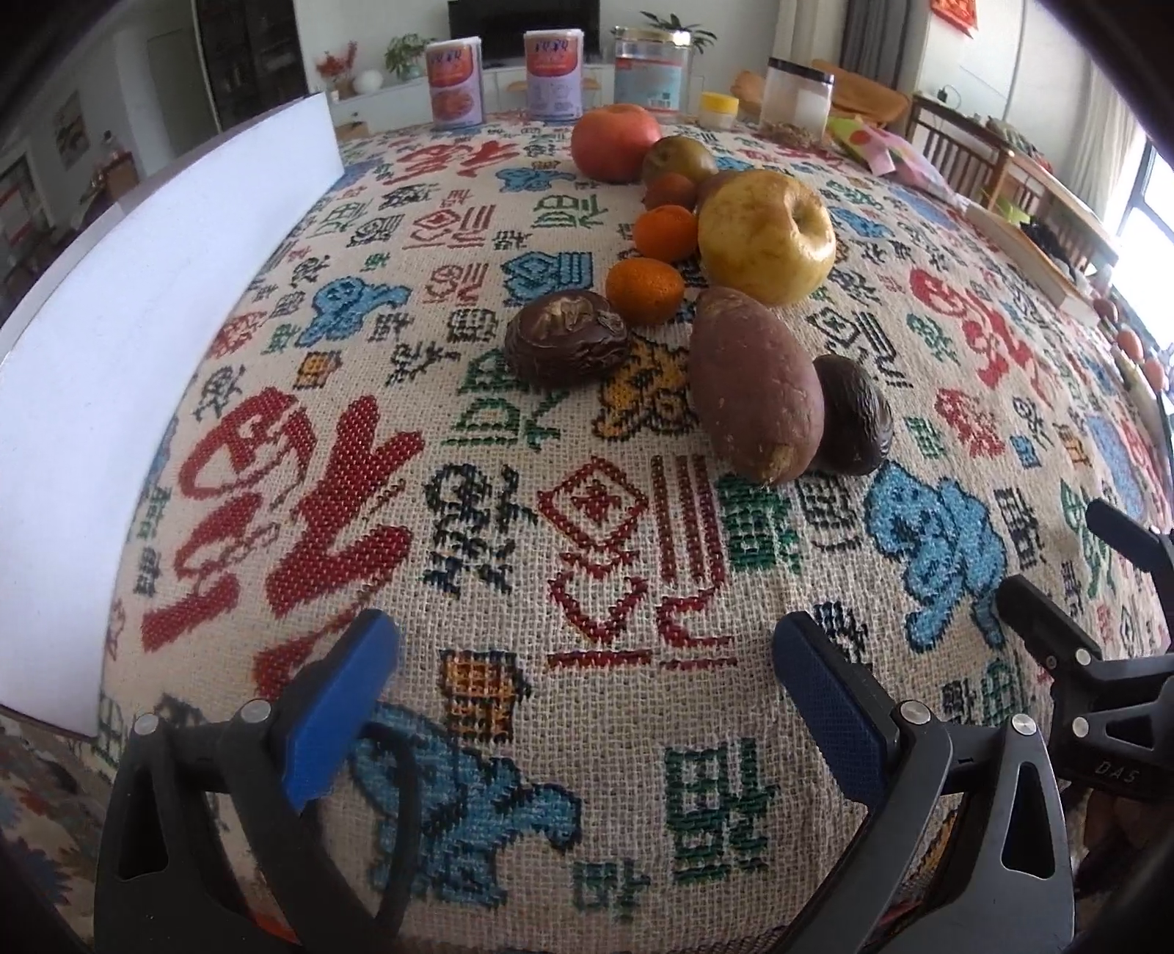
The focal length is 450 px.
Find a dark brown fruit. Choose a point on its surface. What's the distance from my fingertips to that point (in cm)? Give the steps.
Where the fingertips would meet: pixel (580, 604), depth ≈ 13.1 cm
Dark brown fruit: pixel (564, 339), depth ≈ 14.0 cm
Ahead = object depth − fingertip depth = 14.0 − 13.1 = 0.9 cm
Right of the fingertips ≈ -0.5 cm
Down from the fingertips ≈ -8.2 cm
Total distance = √(ahead² + right² + down²) = √(0.9² + (-0.5)² + (-8.2)²) = 8.3 cm
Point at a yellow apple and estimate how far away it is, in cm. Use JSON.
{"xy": [764, 230], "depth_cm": 14.3}
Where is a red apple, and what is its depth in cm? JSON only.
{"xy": [613, 137], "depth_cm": 23.0}
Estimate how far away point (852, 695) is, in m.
0.069
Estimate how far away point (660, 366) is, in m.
0.162
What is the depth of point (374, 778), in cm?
8.9
